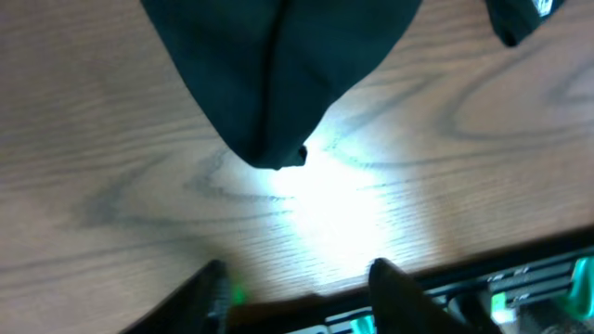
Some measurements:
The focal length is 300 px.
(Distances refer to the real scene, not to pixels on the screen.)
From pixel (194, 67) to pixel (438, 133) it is 7.9in.
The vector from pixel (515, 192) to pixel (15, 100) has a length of 16.5in.
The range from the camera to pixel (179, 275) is 11.4in.
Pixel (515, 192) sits 11.2in from the camera.
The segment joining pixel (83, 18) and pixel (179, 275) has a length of 8.9in.
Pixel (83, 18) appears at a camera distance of 7.7in.
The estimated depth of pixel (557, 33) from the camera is 8.9in.
